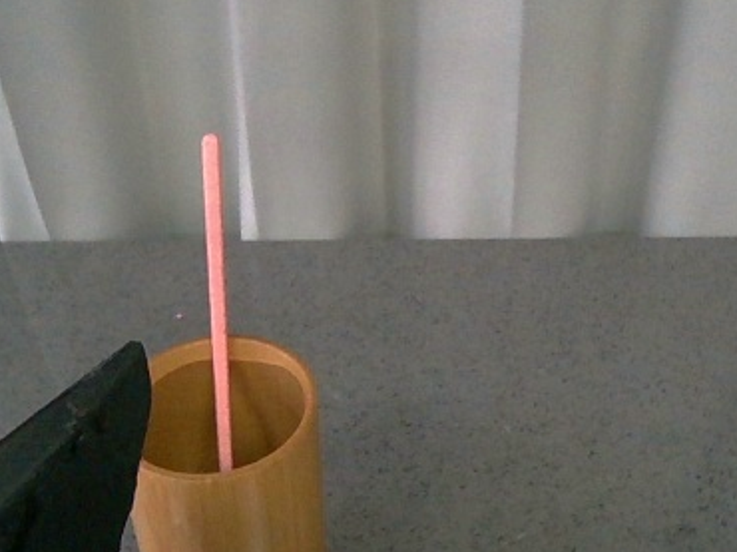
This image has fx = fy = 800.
Measured in the wrist cam image, the cup @ (228, 541)'s vertical distance from the end effector's aim line is 8 inches down.
The approach-axis offset between the TCP and the cup @ (228, 541) is 5 inches.
Centering the tool tip on the cup @ (228, 541) calls for a sideways translation of 3 inches to the left.
